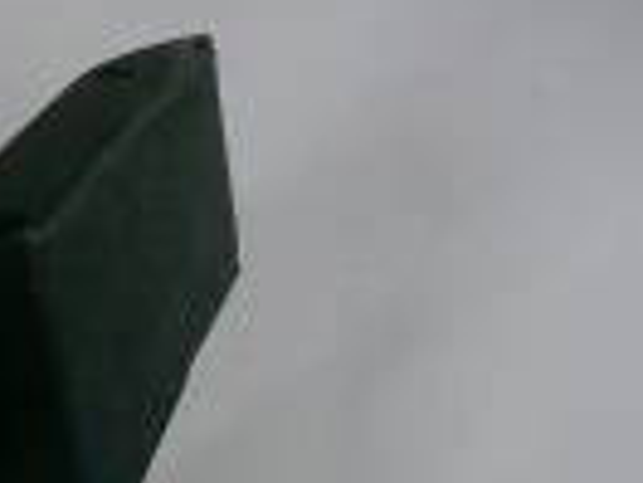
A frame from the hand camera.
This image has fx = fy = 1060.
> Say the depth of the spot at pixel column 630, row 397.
Approximately 175 millimetres
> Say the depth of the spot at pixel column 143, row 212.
Approximately 91 millimetres
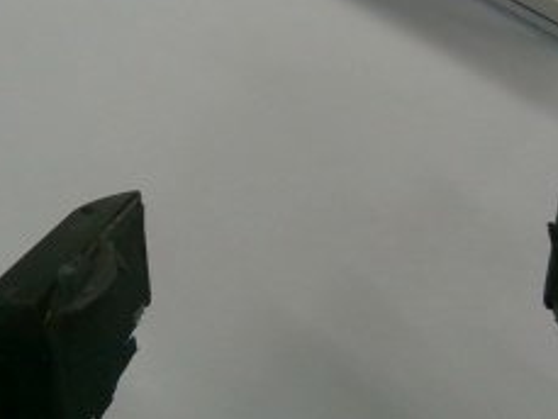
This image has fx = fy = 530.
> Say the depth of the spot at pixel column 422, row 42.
Approximately 223 millimetres
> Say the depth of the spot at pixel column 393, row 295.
Approximately 172 millimetres
